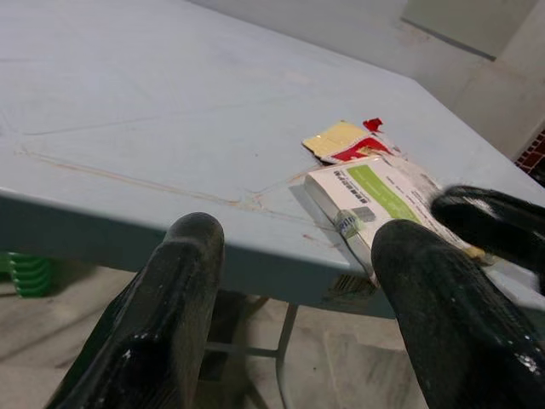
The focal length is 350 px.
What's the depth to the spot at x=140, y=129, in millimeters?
259 mm

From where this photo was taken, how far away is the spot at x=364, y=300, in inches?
9.2 in

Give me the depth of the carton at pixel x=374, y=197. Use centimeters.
25.3 cm

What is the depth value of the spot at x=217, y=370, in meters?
0.840 m

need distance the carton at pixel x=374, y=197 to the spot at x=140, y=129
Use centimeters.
18.2 cm

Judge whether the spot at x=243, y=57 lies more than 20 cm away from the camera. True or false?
true

